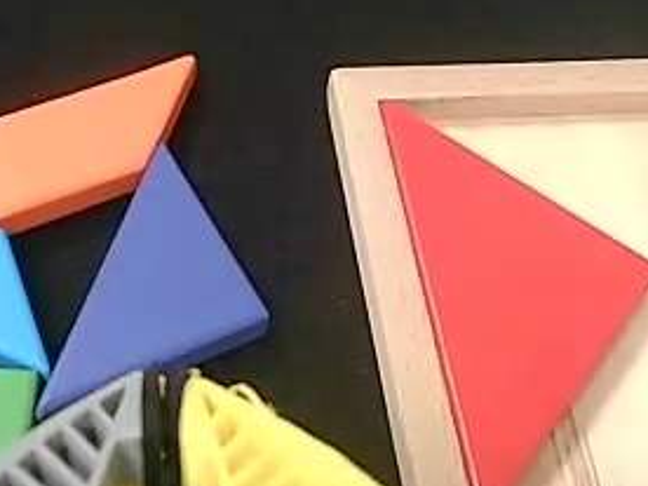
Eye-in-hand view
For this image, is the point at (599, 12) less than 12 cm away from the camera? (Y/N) N
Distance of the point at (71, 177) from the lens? Maybe 20.5 cm.
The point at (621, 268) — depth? It's roughly 21.3 cm from the lens.
